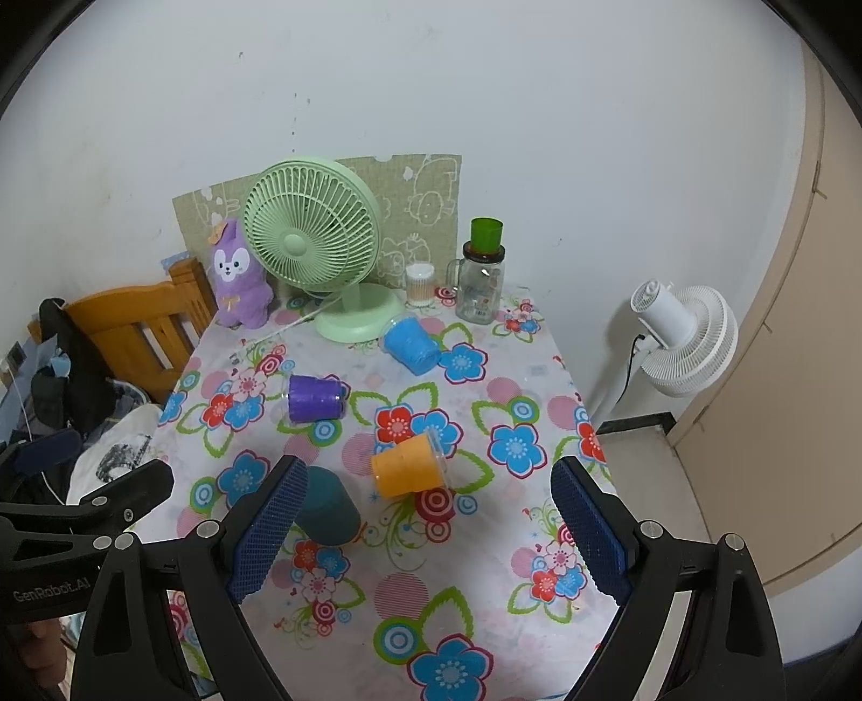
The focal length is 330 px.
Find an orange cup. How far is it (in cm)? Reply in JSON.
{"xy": [414, 466], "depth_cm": 34.3}
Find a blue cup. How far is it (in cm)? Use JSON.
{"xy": [405, 339], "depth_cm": 49.4}
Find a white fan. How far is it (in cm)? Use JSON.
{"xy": [689, 346], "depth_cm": 56.7}
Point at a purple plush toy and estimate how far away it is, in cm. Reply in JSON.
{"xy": [243, 295], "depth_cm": 55.8}
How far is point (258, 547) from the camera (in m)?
0.073
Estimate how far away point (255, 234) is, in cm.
39.4
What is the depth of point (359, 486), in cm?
38.6
